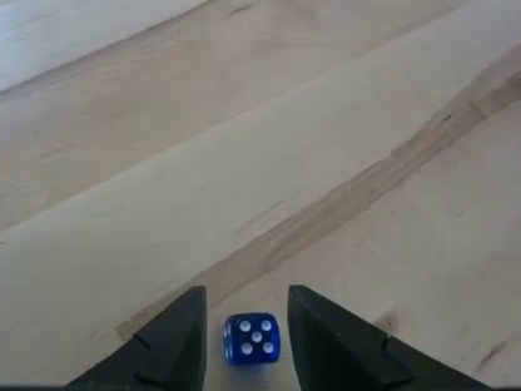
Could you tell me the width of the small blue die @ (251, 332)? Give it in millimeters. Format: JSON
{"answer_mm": 16}
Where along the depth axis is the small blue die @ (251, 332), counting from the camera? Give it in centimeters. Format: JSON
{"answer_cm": 11.7}
